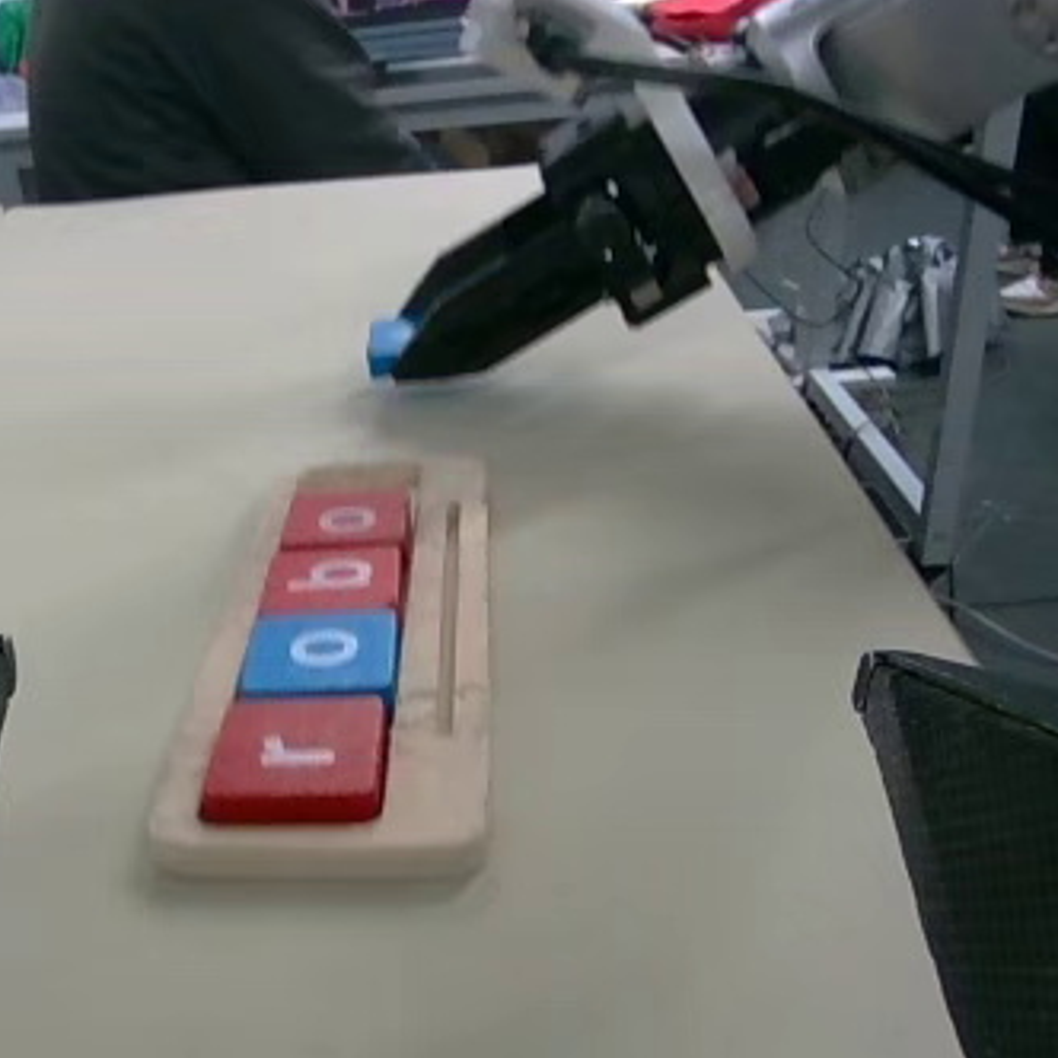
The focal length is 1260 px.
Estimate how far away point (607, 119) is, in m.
0.337
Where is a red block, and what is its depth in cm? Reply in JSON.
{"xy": [294, 760], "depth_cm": 21.1}
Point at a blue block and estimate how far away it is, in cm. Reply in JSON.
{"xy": [329, 651], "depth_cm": 24.0}
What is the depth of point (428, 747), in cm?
22.1
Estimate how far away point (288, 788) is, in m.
0.204
